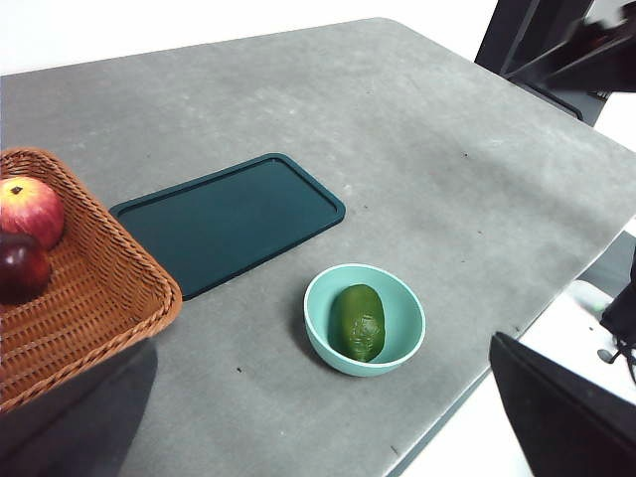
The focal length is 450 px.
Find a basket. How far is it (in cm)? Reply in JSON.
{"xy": [84, 299], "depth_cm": 44.6}
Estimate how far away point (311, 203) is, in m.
0.622
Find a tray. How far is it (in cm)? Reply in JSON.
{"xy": [230, 222], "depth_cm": 56.8}
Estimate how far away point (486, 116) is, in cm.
91.1
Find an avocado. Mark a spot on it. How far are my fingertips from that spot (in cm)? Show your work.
Where the fingertips would meet: at (329, 347), depth: about 12.3 cm
Avocado: at (358, 322), depth: about 44.0 cm
Ahead = object depth - fingertip depth = 44.0 - 12.3 = 31.7 cm
Right of the fingertips: about 3.1 cm
Down from the fingertips: about 5.2 cm
Distance = sqrt(ahead^2 + right^2 + down^2) = sqrt(31.7^2 + 3.1^2 + 5.2^2) = 32.3 cm
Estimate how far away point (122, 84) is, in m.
0.754
